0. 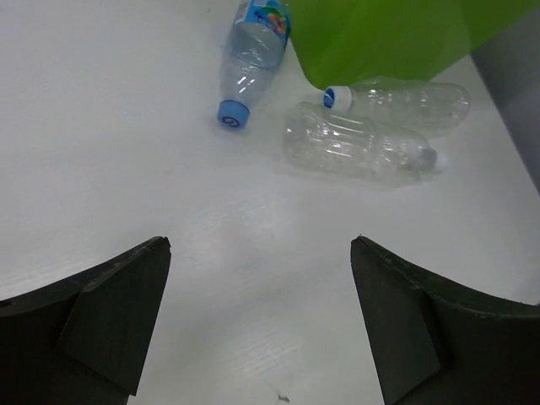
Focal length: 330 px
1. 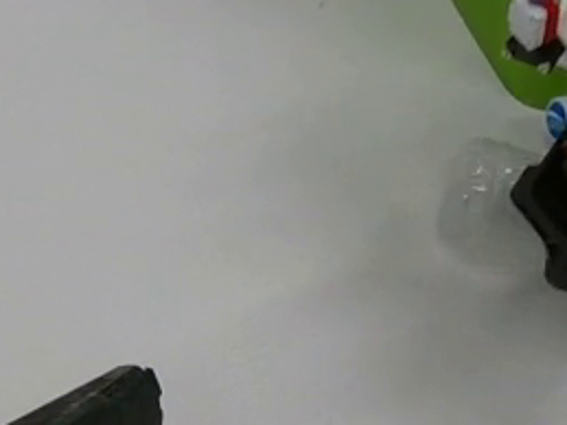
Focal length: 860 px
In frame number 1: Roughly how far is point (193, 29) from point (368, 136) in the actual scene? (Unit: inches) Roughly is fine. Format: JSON {"answer_in": 5}
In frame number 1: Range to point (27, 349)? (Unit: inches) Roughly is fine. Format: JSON {"answer_in": 17}
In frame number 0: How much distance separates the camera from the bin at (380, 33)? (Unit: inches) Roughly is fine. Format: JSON {"answer_in": 13}
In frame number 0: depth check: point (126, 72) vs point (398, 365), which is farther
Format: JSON {"answer": "point (126, 72)"}
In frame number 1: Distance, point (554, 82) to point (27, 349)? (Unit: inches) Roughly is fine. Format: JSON {"answer_in": 14}
